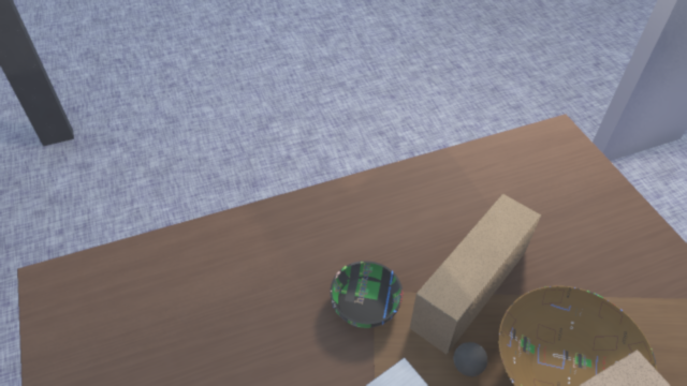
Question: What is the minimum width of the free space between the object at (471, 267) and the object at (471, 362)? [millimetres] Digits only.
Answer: 8

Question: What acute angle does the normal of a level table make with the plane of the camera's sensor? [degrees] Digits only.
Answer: 49

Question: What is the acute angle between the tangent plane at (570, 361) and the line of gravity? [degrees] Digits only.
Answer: 90

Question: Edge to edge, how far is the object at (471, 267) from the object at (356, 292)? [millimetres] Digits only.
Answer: 20

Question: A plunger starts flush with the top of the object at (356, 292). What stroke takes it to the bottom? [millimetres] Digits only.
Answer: 24

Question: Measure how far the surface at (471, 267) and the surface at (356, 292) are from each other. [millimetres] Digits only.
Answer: 161

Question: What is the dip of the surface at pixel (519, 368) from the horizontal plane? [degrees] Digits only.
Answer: 38

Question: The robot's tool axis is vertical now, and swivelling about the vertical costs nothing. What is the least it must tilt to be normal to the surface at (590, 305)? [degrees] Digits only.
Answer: 52

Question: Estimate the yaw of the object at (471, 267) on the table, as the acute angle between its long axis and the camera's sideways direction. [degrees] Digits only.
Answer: 50

